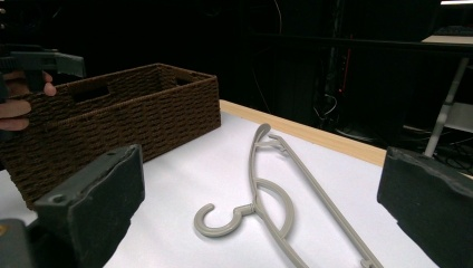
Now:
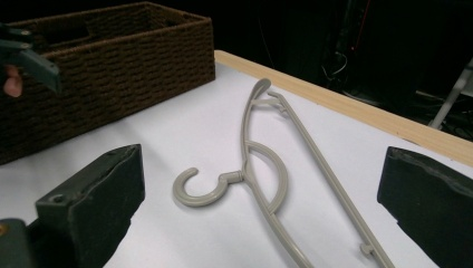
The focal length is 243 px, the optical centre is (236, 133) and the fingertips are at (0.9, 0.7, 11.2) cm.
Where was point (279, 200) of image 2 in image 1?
[287, 227]
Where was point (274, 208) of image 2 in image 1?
[284, 234]
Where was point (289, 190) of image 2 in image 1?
[295, 219]
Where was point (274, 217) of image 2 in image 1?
[285, 241]
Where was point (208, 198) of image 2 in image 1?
[225, 229]
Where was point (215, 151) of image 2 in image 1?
[228, 188]
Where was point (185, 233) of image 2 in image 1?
[209, 261]
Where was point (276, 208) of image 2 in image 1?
[285, 234]
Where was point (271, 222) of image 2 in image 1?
[283, 246]
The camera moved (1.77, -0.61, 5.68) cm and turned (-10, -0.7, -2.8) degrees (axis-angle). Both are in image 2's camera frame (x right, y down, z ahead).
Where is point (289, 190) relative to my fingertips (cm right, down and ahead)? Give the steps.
Same point in image 1: (295, 219)
Lens distortion: small
Corrected for the turn = (295, 219) rotated by (10, 0.7, 2.8) degrees = (292, 176)
Disparity in y = 176 - 190 = -14 px
Pixels from centre = 176 - 133 = 43 px
Depth = (focal length × move down - pixels from centre × move ahead) / disparity = (243 × (-0.61) - 43 × 5.68) / (-14) = (-148.23 - 244.24) / (-14) = -392.47 / (-14) = 28.0 cm
Right of the camera = (x - centre x) × depth / focal length = (289 - 236) × 28.0 / 243 = 6.1 cm
Down from the camera = (y - centre y) × depth / focal length = (190 - 133) × 28.0 / 243 = 6.6 cm
Offset = (right, down, depth) - fingertips = (6.1, 6.6, 28.0) - (0.9, 0.7, 11.2) = (5.2, 5.9, 16.8) cm
Between the fingers? no
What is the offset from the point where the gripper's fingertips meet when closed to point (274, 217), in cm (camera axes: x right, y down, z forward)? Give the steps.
Same point in image 1: (285, 241)
Lens distortion: small
Corrected for the turn = (285, 241) rotated by (10, 0.7, 2.8) degrees = (281, 196)
Disparity in y = 196 - 217 = -21 px
Pixels from centre = 196 - 133 = 63 px
Depth = (focal length × move down - pixels from centre × move ahead) / disparity = (243 × (-0.61) - 63 × 5.68) / (-21) = (-148.23 - 357.84) / (-21) = -506.07 / (-21) = 24.1 cm
Right of the camera = (x - centre x) × depth / focal length = (274 - 236) × 24.1 / 243 = 3.8 cm
Down from the camera = (y - centre y) × depth / focal length = (217 - 133) × 24.1 / 243 = 8.3 cm
Offset = (right, down, depth) - fingertips = (3.8, 8.3, 24.1) - (0.9, 0.7, 11.2) = (2.9, 7.6, 12.9) cm
Between the fingers? no
